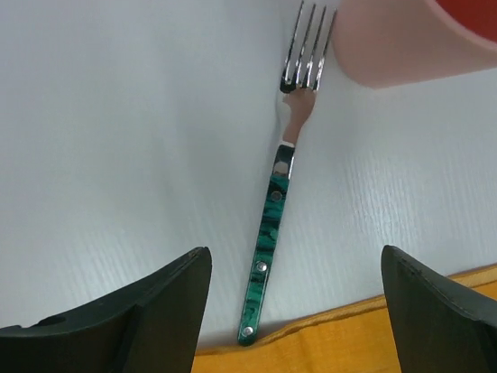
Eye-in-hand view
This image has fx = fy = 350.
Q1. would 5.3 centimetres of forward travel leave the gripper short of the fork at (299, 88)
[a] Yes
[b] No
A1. [a] Yes

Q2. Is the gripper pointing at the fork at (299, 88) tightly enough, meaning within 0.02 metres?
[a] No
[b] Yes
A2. [b] Yes

